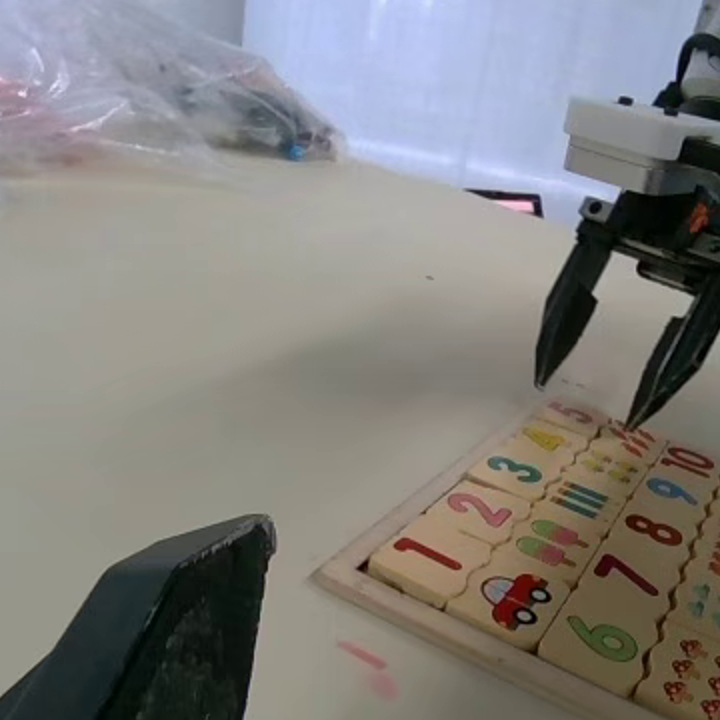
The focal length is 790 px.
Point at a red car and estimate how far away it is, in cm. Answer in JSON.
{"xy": [517, 595], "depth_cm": 23.1}
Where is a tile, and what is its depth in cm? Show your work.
Pixel: (429, 561)
Edges: (390, 541), (467, 579)
Span in pixels = sqrt((467 - 390)^2 + (579 - 541)^2) = 86 px
Real span: about 2.7 cm
Depth = focal length * real span / span in pixels = 790 * 2.7 / 86 = 24.8 cm
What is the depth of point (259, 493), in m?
0.25
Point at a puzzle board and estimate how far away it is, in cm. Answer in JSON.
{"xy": [607, 565], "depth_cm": 25.6}
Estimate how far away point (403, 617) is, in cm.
21.4
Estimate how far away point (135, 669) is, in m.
0.06
